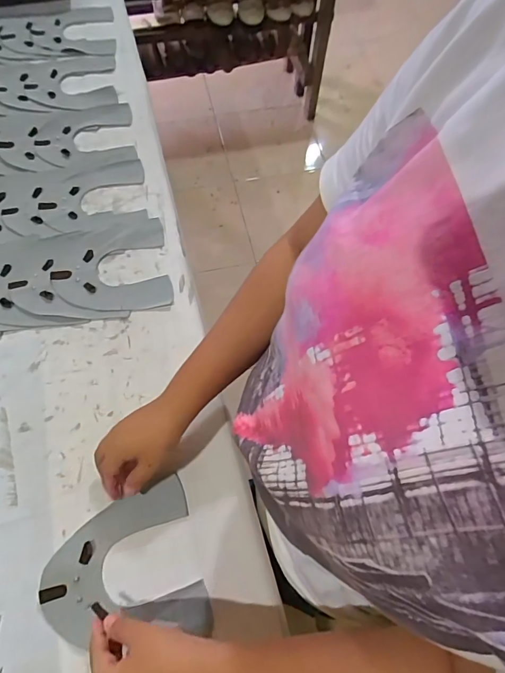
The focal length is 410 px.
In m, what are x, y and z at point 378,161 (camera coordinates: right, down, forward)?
(0.071, -0.098, 0.230)

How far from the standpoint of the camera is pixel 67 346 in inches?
21.68

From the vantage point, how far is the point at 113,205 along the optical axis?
652 mm

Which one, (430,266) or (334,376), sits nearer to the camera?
(430,266)

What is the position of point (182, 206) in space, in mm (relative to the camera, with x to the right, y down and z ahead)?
(-275, -511, 1617)

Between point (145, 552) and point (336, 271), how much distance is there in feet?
1.27

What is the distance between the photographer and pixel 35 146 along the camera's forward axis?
700mm

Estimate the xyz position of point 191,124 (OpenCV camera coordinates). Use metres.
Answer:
(-0.262, -0.907, 1.753)

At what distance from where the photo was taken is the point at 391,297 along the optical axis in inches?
7.83

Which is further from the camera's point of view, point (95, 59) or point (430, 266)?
point (95, 59)

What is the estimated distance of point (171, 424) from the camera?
16.74 inches

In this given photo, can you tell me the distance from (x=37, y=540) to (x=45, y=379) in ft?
0.62

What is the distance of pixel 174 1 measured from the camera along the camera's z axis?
4.255 feet

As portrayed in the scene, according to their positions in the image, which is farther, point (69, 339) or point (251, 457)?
point (69, 339)

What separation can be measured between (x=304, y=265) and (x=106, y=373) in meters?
0.37

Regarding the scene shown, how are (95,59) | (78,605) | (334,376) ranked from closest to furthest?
(334,376), (78,605), (95,59)

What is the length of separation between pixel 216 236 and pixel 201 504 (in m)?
1.33

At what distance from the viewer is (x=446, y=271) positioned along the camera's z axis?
183mm

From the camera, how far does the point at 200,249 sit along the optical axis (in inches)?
64.73

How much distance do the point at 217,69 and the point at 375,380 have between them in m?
1.82

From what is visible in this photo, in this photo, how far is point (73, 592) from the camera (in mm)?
429

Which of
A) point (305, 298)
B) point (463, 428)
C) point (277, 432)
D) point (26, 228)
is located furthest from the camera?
point (26, 228)

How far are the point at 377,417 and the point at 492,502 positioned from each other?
0.06m
